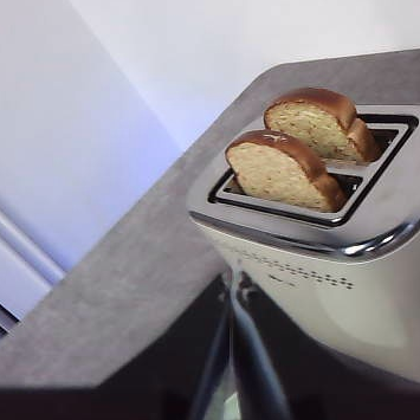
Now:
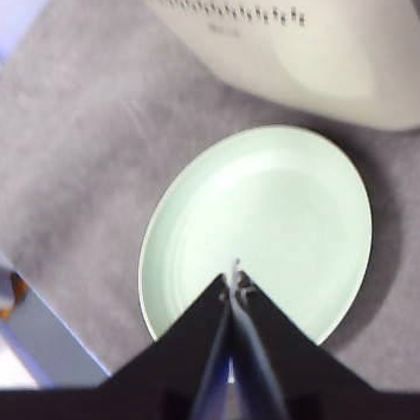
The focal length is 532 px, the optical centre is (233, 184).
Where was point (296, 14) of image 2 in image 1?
[345, 281]
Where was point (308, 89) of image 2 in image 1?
[349, 335]
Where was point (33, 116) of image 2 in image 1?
[89, 324]
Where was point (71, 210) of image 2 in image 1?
out of view
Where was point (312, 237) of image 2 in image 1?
out of view
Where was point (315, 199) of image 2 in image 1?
out of view
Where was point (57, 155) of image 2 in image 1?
[107, 365]
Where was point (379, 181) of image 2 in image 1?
out of view
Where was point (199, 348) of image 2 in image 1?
on the gripper
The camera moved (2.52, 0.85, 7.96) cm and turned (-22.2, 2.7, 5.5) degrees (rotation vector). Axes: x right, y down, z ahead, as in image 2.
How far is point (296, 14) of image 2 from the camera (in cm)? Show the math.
In image 1: (345, 281)
Lens distortion: small
Corrected for the turn = (345, 281) rotated by (22.2, -2.7, -5.5) degrees = (318, 62)
Parallax in y = 62 - 14 = 48 px
Pixels from centre = 62 - 184 = -122 px
Depth = (focal length * move down - pixels from centre * move ahead) / parallax = (532 * 0.85 - (-122) * 7.96) / 48 = (452.2 - (-971.12)) / 48 = 1423.32 / 48 = 29.7 cm
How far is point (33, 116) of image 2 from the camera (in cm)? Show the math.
In image 1: (89, 324)
Lens distortion: small
Corrected for the turn = (89, 324) rotated by (22.2, -2.7, -5.5) degrees = (70, 129)
Parallax in x = 70 - 33 = 37 px
Pixels from centre = 70 - 233 = -163 px
Depth = (focal length * move right - pixels from centre * move ahead) / parallax = (532 * 2.52 - (-163) * 7.96) / 37 = (1340.64 - (-1297.48)) / 37 = 2638.12 / 37 = 71.3 cm
